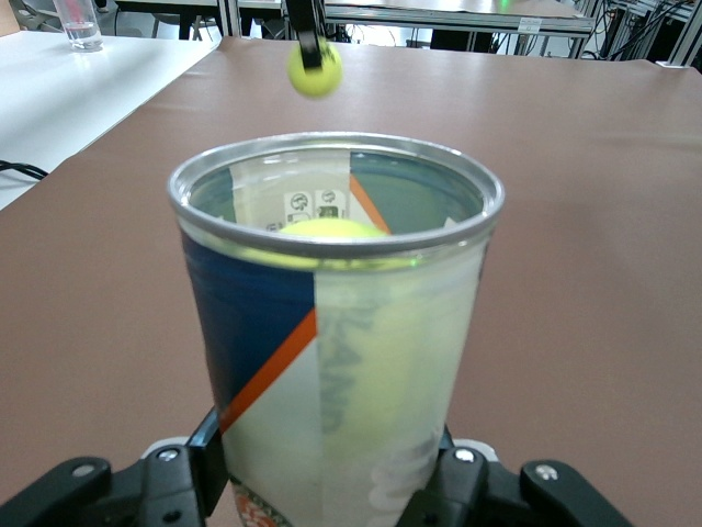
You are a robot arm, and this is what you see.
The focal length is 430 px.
[INFO] farther item, the spot at column 57, row 280 vs the spot at column 280, row 141: The spot at column 57, row 280.
[INFO] depth margin the spot at column 63, row 400 over the spot at column 310, row 247: 220 millimetres.
[INFO] depth of the spot at column 666, row 282: 414 millimetres.
[INFO] the spot at column 569, row 113 compared to the spot at column 159, row 298, nearer: The spot at column 159, row 298.
[INFO] point-to-point distance the spot at column 63, row 400–the spot at column 569, row 113: 870 millimetres.
